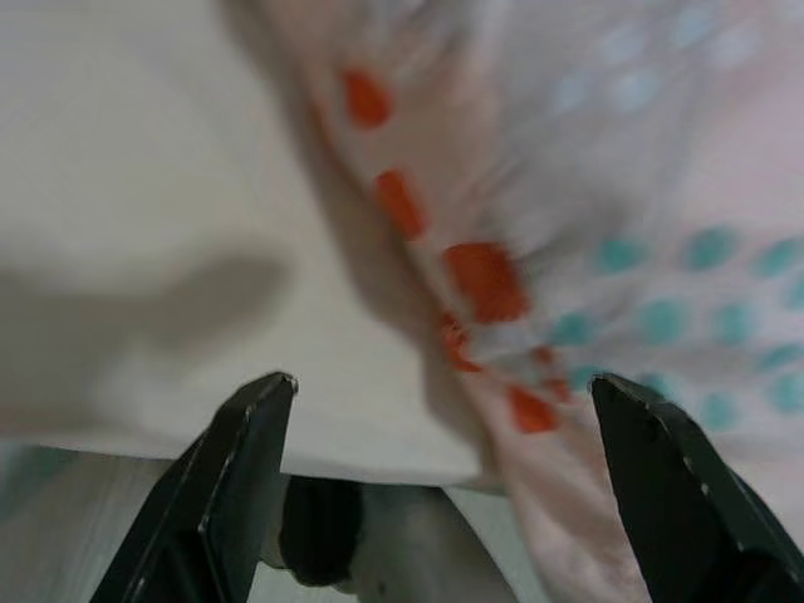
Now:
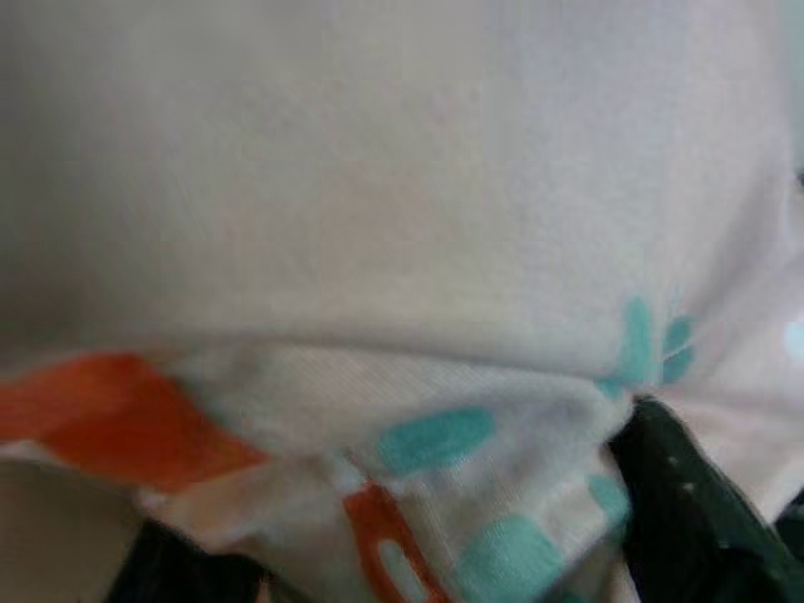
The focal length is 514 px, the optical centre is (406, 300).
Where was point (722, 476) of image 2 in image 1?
on the gripper
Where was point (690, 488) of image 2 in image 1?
on the gripper
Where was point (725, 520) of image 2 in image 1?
on the gripper
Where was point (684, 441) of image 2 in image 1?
on the gripper
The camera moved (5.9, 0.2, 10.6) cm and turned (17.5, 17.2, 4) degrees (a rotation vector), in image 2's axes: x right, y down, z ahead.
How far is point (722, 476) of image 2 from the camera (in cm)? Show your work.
Match in image 1: it moves with the camera, so can't triangulate
Estimated depth ≈ 7.3 cm
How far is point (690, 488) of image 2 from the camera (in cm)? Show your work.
Match in image 1: it moves with the camera, so can't triangulate
Estimated depth ≈ 7.0 cm
